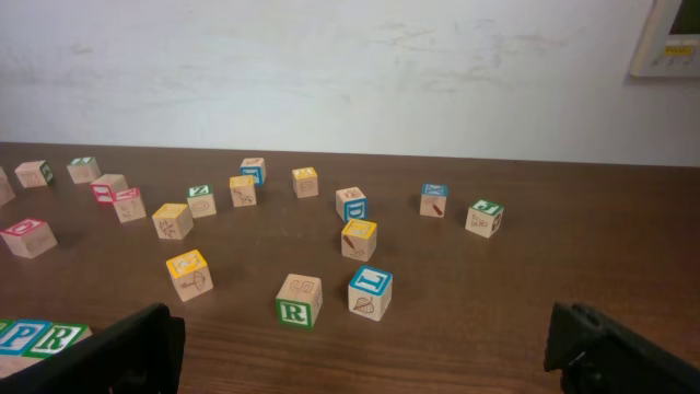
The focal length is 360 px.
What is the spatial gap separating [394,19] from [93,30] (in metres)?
0.507

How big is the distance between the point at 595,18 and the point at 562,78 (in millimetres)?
90

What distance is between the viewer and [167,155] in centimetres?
65.2

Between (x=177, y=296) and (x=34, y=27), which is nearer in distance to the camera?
(x=177, y=296)

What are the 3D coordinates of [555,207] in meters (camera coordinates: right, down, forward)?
(0.285, 0.015, 0.483)

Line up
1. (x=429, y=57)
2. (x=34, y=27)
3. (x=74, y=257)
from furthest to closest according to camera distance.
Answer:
(x=34, y=27), (x=429, y=57), (x=74, y=257)

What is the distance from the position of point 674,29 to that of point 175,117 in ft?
2.690

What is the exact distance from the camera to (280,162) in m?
0.624

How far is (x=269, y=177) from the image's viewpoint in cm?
57.0

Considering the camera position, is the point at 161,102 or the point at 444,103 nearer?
the point at 444,103

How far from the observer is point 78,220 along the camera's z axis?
18.27 inches

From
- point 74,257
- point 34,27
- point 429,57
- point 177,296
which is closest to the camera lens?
point 177,296

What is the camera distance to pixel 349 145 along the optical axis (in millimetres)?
654

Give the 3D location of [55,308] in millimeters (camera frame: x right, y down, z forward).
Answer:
(-273, 105, 329)

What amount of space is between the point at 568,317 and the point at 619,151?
0.684 m

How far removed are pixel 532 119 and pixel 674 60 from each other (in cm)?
20.9

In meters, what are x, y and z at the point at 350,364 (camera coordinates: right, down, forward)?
(0.003, 0.129, 0.270)

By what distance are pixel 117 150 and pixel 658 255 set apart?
2.812 ft

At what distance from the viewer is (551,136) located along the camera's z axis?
1.996ft

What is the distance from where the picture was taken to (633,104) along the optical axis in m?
0.572

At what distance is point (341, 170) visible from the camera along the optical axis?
23.37 inches

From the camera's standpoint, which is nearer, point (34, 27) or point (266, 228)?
point (266, 228)

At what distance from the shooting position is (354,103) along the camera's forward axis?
0.615 metres
